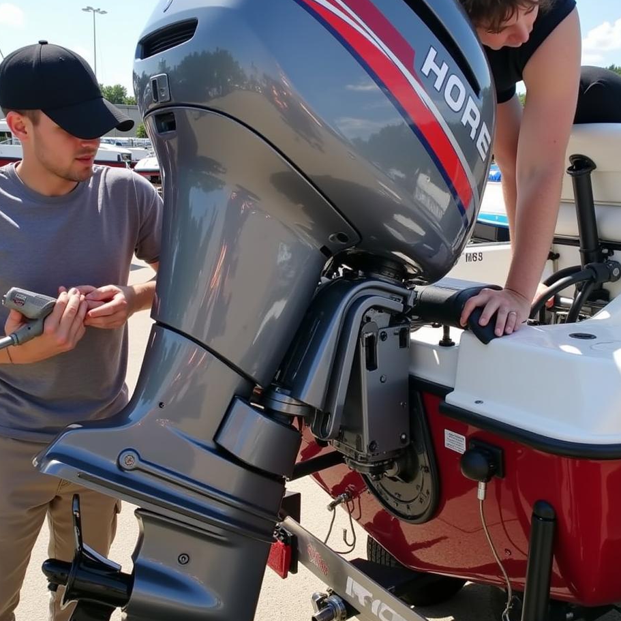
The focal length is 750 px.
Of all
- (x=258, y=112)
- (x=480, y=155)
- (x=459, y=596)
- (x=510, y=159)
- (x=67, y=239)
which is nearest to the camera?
(x=258, y=112)

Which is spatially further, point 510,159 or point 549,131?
point 510,159

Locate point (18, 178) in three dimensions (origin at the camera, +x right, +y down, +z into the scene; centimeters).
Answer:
(-68, -31, 173)

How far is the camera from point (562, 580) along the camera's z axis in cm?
134

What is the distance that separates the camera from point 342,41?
1.27 meters

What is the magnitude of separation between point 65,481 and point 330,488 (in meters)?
0.65

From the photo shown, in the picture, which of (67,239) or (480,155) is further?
(67,239)

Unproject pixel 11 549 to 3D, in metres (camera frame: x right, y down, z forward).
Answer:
(-0.70, 0.56, 1.76)

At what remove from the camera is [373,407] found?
142 cm

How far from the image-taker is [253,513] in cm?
134

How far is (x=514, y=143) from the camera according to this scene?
2045 mm

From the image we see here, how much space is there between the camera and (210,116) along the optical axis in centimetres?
127

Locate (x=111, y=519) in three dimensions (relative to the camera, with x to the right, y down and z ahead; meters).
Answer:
(-0.52, 0.54, 1.96)

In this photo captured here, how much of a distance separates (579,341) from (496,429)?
0.25 metres

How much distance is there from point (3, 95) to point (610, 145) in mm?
1550

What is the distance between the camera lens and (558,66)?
62.0 inches

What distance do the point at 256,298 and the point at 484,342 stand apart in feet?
1.44

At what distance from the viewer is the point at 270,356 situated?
1.33 meters

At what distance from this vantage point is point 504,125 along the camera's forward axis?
203 cm

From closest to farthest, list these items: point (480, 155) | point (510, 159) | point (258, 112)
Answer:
point (258, 112)
point (480, 155)
point (510, 159)

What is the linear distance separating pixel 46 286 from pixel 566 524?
3.93 feet

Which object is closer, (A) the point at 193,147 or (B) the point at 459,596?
(A) the point at 193,147

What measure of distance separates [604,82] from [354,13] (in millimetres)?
1179
